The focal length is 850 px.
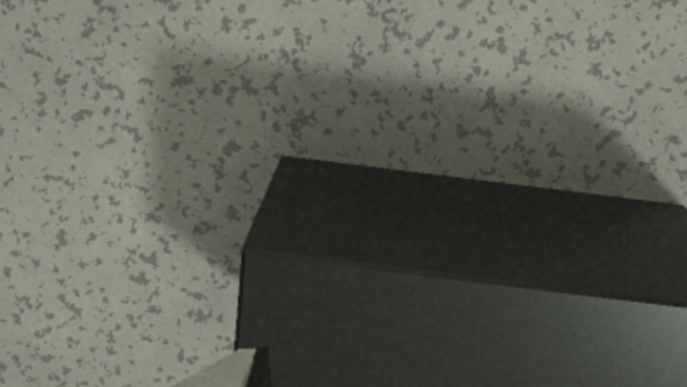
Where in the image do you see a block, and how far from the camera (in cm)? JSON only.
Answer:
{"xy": [495, 325], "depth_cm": 18.9}

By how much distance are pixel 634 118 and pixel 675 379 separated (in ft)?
0.27

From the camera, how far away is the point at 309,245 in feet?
0.63

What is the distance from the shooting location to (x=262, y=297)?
0.19m

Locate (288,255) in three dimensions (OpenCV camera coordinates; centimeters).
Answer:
(-1.2, 1.4, 18.7)

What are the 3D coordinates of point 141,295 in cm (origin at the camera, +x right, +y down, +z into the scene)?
(-6.4, 3.2, 27.1)

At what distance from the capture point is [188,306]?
271 mm

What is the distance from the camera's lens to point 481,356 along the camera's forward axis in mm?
192

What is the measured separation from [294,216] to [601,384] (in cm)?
8.2

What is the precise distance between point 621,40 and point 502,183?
0.173 ft

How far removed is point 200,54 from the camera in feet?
0.80

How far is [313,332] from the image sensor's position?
0.19 m

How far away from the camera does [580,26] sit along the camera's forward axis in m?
0.23

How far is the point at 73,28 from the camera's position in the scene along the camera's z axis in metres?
0.24
